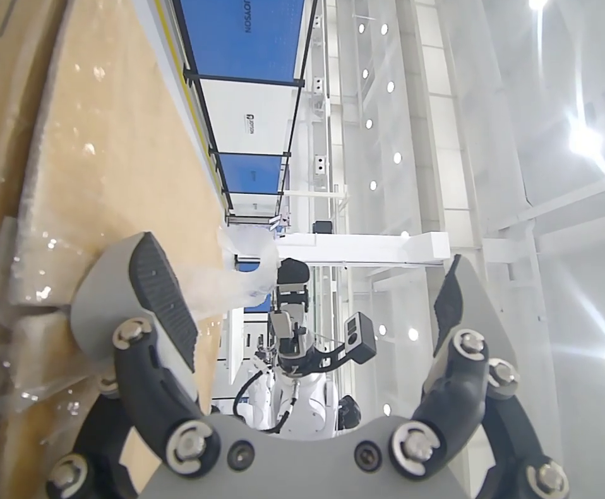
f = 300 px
Query: How far into the scene is the surface at <206, 96>, counting from the camera (feet)? No need to be exact.
Result: 11 ft.
Query: How far into the scene is the surface at <193, 28>, counting from the camera (feet)? No need to be exact.
Result: 8 ft.
Query: How far into the scene is the surface at <298, 31>, counting from the camera (feet)? No need to be exact.
Result: 8 ft.
Query: How far into the scene is the surface at <197, 62>, counting from the camera (feet)? No need to be exact.
Result: 9 ft.
